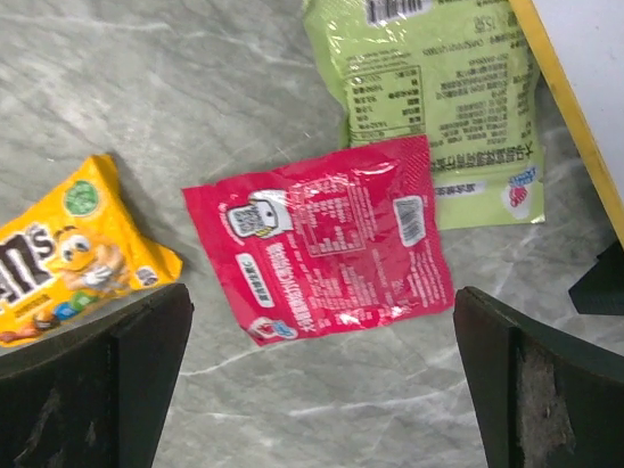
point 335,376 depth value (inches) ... 9
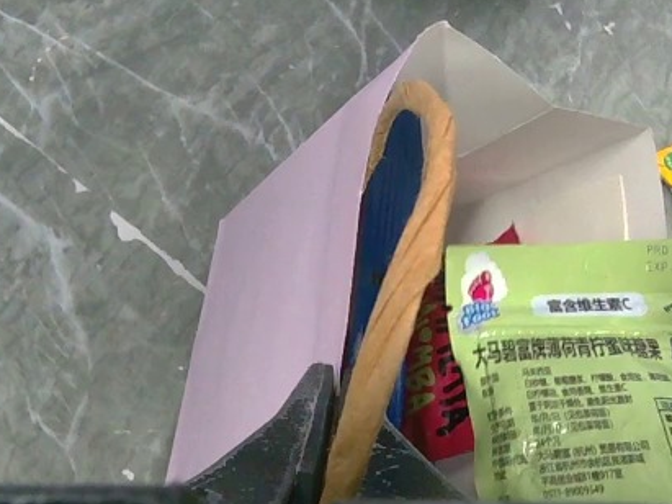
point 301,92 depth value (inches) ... 17
